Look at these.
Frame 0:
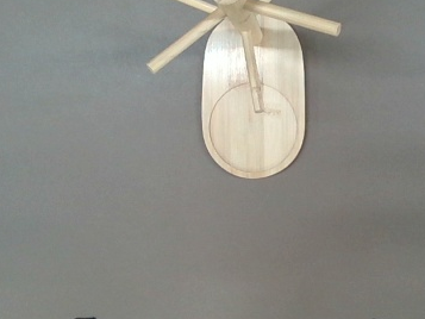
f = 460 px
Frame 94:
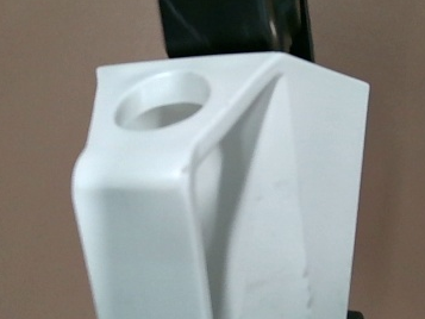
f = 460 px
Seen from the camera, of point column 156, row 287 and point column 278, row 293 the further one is point column 278, row 293.
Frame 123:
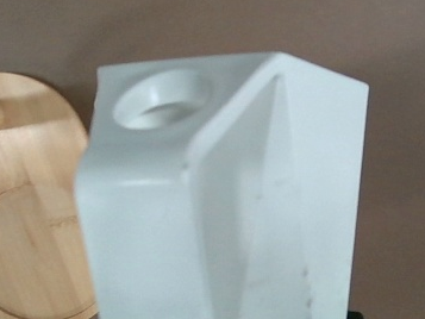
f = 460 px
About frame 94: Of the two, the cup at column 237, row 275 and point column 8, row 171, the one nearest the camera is the cup at column 237, row 275.
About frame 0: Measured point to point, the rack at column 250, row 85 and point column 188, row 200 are 0.182 metres apart.
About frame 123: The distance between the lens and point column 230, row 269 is 0.101 metres.
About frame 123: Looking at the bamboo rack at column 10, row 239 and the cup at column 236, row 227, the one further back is the bamboo rack.
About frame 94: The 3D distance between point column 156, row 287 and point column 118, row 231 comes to 0.014 metres.
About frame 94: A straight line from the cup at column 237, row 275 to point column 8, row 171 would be 0.476 metres long.
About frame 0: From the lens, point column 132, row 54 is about 0.634 metres away.
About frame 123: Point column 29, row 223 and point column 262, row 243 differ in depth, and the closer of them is point column 262, row 243.
